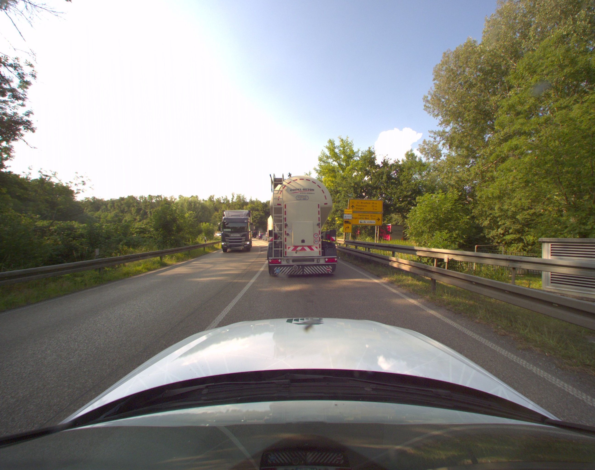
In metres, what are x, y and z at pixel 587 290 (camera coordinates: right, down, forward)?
(7.76, 1.53, 6.04)

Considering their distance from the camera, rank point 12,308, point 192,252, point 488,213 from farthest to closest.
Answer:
point 488,213
point 192,252
point 12,308

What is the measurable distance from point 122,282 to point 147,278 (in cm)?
75

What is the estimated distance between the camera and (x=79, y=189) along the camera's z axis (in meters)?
18.0

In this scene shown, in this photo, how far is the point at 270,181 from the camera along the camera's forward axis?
8.17 metres

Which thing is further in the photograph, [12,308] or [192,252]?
[192,252]

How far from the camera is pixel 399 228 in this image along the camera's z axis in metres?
40.9

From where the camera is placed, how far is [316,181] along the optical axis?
28.0ft

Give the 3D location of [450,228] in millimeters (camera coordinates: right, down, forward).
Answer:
(9066, -308, 13560)

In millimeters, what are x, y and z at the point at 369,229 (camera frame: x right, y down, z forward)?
(7054, -427, 23155)

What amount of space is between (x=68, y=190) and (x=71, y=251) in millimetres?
5320

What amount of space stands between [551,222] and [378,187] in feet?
56.0

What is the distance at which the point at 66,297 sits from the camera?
584 cm

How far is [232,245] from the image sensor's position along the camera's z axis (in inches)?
773

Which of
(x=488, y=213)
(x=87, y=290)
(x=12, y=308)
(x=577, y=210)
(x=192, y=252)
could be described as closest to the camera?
(x=12, y=308)

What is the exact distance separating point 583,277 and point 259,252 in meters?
17.2

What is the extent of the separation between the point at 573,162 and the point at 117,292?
15.0m

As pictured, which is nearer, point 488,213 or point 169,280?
point 169,280

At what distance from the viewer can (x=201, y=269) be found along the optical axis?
10.1 m

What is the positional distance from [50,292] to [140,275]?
2.92m

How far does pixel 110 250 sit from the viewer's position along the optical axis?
1471 cm

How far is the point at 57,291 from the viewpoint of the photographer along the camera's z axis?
6177 millimetres

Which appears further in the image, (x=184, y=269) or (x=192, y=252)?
(x=192, y=252)
